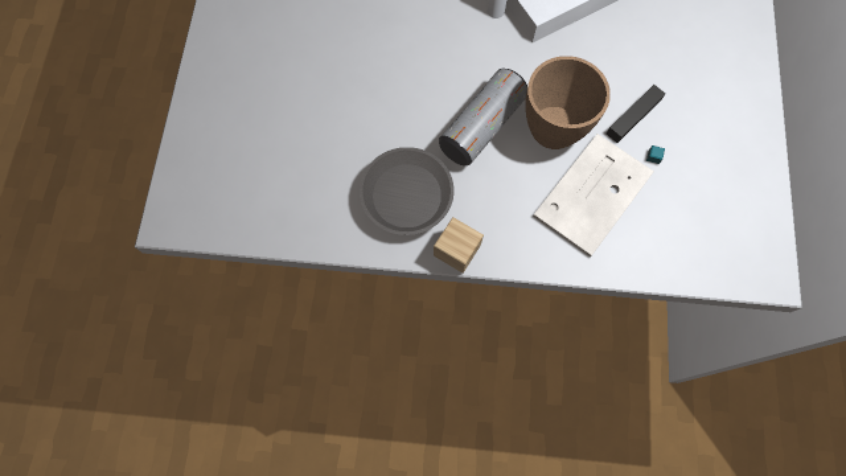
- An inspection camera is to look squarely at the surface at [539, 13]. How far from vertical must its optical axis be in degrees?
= 1
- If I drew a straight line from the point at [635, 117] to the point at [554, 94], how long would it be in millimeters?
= 110
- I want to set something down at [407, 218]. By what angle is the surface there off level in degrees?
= 0
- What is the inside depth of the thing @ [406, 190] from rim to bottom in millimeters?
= 18
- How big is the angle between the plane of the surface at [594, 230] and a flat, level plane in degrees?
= 0
